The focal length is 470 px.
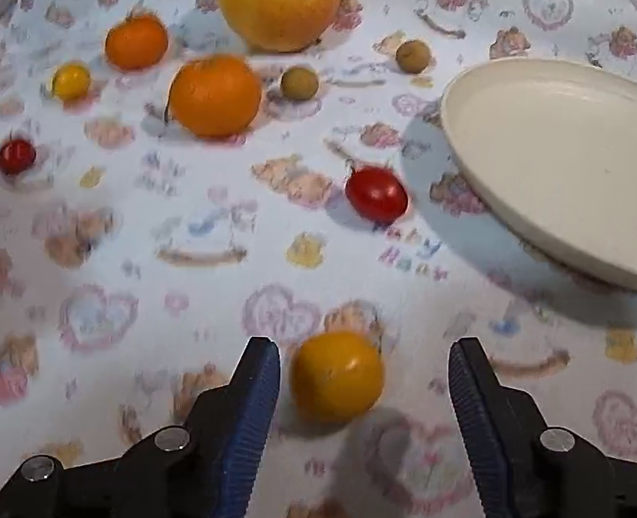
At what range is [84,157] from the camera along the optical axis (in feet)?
0.807

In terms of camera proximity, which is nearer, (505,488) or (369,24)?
(505,488)

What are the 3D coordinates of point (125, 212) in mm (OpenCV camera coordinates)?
(-93, -21, 213)

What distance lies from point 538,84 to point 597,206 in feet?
0.347

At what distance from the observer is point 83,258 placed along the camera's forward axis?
194 millimetres

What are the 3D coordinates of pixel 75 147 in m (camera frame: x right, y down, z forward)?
(-0.150, -0.064, 0.255)

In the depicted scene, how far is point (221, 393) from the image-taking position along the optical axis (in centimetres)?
9.6

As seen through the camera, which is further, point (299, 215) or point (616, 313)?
point (299, 215)

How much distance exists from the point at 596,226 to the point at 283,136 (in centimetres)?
16.8

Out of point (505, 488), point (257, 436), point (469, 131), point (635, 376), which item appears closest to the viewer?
point (505, 488)

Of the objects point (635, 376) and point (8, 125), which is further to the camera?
point (8, 125)

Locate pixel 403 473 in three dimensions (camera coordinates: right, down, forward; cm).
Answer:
(2.4, 6.5, 13.0)

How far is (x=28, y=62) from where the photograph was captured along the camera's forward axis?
366 mm

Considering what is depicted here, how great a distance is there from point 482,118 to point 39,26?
50.5 cm

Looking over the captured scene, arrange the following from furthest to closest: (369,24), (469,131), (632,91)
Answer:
(369,24), (632,91), (469,131)

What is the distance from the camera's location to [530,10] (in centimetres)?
27.3

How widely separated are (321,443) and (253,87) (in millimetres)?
182

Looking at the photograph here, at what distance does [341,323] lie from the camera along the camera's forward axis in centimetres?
16.9

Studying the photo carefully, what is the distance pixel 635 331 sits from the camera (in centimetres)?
15.6

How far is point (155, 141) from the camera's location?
0.831 ft

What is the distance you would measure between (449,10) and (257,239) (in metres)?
0.235

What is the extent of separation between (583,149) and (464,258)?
11.4 cm

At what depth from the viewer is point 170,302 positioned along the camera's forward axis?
0.580ft
